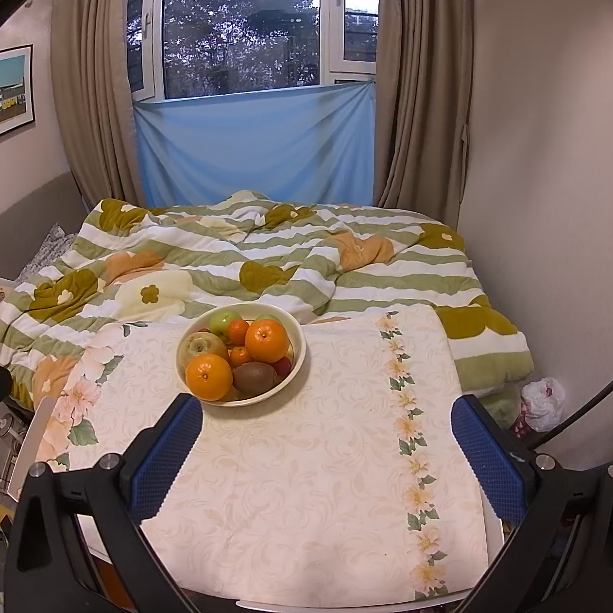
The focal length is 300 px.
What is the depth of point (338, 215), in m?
1.248
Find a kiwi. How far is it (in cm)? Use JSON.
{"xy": [255, 377], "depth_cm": 36.1}
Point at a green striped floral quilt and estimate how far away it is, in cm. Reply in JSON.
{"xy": [136, 265], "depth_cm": 90.6}
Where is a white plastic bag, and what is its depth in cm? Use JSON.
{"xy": [543, 397], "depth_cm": 64.7}
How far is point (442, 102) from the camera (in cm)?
104.3
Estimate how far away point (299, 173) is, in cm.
147.6
